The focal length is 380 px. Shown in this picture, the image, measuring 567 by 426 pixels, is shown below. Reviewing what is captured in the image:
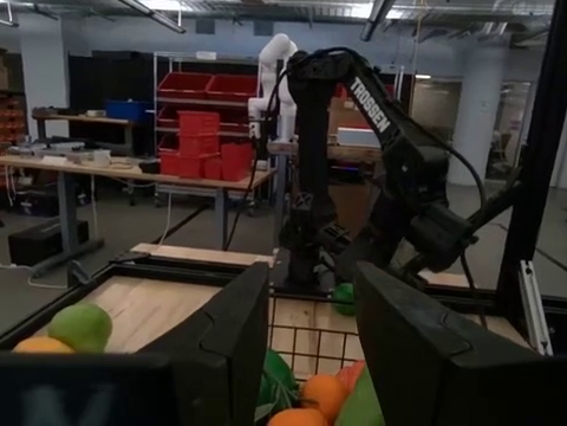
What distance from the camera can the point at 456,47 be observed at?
508.2 cm

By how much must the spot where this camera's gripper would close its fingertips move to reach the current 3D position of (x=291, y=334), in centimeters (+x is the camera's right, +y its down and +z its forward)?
(0.2, 16.3, 46.7)

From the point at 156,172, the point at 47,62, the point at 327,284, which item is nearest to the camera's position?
the point at 327,284

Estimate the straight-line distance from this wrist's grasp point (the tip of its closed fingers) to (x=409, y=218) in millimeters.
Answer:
451

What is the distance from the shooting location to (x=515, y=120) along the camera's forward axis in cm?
519.8

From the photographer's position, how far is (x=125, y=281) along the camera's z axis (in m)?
0.71

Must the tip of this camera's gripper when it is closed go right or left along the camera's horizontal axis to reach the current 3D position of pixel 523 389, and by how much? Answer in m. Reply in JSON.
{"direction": "right", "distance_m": 0.018}

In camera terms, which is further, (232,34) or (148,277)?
(232,34)

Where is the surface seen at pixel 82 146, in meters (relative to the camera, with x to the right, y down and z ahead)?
(-1.398, -0.464, 2.639)

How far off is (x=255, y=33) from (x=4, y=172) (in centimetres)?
338.1

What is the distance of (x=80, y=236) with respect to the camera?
10.037 feet

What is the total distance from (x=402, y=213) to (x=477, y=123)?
5.43m

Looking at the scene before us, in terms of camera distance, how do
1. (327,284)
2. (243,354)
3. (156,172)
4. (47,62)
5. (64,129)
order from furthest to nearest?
(47,62) > (64,129) > (156,172) > (327,284) > (243,354)

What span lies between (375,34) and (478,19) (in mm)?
1275

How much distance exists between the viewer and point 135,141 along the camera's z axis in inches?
165.87

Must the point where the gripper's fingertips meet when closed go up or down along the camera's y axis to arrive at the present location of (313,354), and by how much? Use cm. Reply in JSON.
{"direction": "down", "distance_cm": 17.5}

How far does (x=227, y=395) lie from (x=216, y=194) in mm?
2477

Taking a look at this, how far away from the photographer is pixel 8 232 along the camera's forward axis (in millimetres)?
3391

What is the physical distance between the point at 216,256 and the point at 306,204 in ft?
0.99

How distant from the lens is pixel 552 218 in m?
4.97

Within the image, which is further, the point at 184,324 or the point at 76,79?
the point at 76,79

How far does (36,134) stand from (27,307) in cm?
311.7

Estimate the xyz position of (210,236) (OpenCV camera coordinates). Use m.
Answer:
(-0.652, 0.207, 3.437)

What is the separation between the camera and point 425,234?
0.50 metres

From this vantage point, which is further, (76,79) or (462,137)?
(462,137)

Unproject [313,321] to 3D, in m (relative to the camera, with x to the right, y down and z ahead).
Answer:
(0.049, 0.174, 0.615)

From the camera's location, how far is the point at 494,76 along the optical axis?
5060 millimetres
